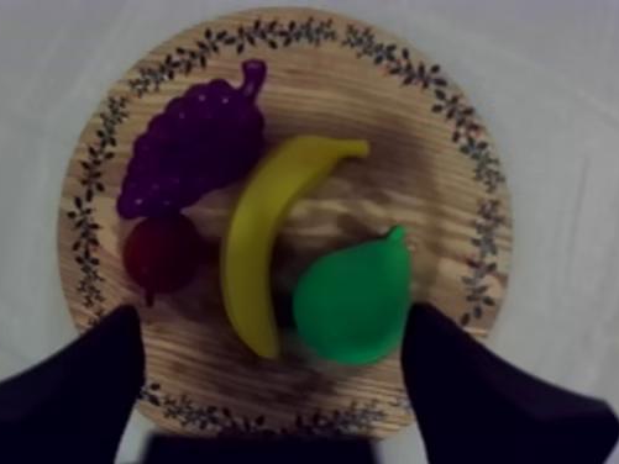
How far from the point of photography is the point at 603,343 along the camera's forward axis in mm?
300

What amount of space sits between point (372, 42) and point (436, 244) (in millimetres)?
140

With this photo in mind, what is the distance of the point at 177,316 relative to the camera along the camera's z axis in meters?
0.303

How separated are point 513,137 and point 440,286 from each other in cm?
11.7

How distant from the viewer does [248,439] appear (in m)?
0.293

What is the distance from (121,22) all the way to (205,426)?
0.298 metres

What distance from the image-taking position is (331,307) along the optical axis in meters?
0.254

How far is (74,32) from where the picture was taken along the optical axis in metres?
0.320

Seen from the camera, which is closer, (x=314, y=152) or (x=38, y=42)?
(x=314, y=152)

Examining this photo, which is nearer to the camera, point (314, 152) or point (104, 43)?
point (314, 152)

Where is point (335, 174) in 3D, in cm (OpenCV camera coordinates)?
(1.7, -3.7, 30.7)

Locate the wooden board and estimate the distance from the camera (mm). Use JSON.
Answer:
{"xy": [445, 135], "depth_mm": 299}

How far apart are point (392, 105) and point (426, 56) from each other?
43 millimetres

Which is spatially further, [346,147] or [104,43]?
[104,43]

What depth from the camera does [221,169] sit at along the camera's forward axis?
10.69 inches

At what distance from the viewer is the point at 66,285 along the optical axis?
300 mm

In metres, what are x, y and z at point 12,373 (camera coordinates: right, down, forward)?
(-0.228, 0.110, 0.308)

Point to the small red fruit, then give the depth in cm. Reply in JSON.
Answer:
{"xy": [161, 253], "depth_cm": 27.6}

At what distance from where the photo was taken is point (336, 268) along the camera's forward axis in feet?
0.851
